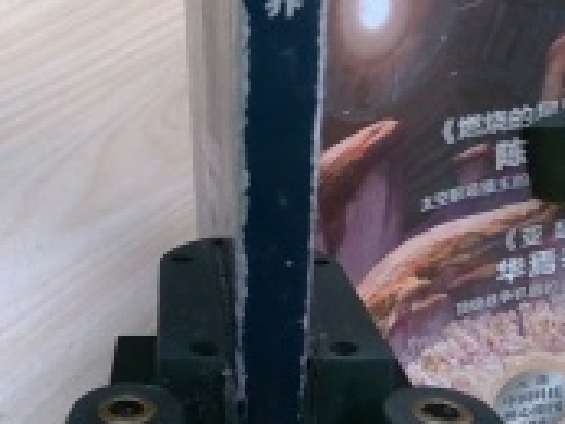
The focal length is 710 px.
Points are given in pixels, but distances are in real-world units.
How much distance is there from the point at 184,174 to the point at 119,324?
83 millimetres

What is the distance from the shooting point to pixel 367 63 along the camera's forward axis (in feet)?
0.553

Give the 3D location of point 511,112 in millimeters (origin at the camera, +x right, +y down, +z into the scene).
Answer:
(55, -24, 186)

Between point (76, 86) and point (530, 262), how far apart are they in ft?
0.694

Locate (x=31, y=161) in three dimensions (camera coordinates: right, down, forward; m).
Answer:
(-0.102, -0.021, 0.278)

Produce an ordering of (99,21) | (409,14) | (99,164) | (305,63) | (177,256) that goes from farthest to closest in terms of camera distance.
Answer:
(99,21) > (99,164) > (409,14) > (177,256) > (305,63)

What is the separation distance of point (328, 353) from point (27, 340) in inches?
6.81

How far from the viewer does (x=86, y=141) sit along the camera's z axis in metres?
0.296

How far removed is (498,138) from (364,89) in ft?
0.132

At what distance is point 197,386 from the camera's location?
3.16 inches

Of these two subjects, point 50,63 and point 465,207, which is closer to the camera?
point 465,207

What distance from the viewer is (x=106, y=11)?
0.361 meters

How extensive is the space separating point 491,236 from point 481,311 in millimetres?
21

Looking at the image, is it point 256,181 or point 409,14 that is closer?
point 256,181

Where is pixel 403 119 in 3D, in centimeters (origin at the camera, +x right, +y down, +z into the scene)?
(2.8, -2.2, 17.7)

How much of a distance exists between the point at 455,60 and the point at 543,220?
0.049 meters

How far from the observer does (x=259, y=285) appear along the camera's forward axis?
67mm

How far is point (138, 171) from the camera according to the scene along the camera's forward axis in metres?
0.294

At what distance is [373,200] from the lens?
0.577 ft

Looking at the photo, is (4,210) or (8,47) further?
(8,47)

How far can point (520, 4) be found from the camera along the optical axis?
7.11 inches

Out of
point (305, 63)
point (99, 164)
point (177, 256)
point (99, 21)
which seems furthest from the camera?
point (99, 21)

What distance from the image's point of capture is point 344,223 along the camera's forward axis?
172 millimetres
